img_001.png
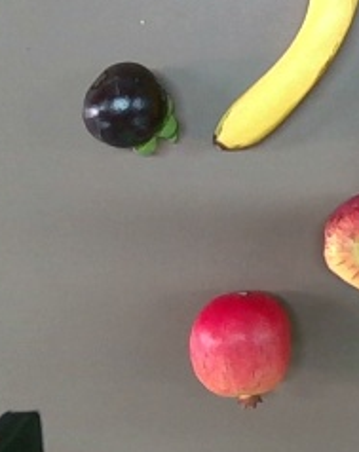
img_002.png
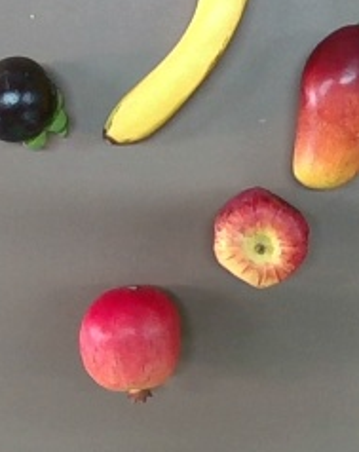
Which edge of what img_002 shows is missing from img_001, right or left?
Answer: Right
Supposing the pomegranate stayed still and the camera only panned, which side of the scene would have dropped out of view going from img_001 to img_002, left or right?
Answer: Left
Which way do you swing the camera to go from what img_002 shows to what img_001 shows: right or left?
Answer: Left
